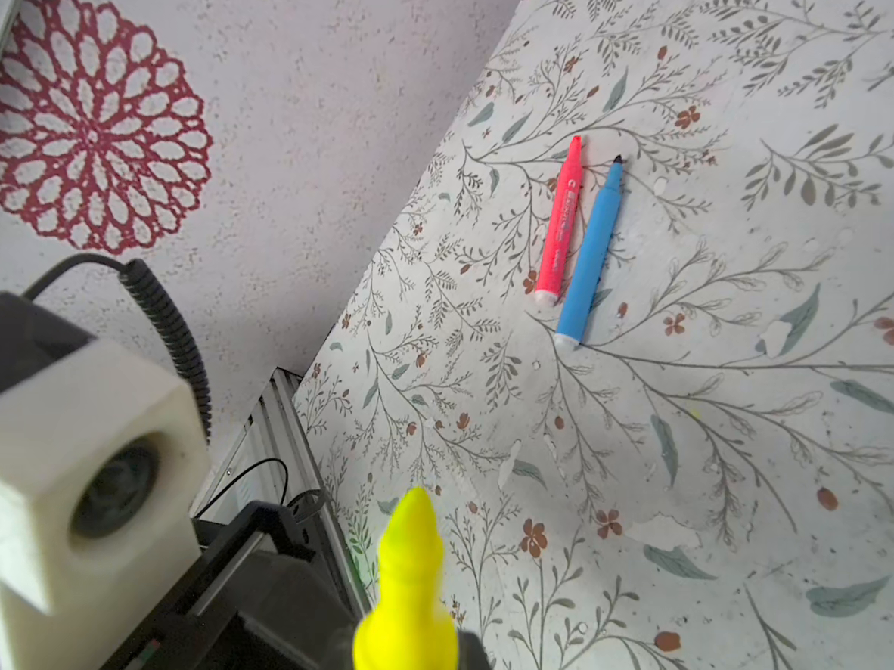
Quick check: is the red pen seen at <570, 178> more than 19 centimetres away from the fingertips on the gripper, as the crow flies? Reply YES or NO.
YES
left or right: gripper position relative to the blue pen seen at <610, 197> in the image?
left
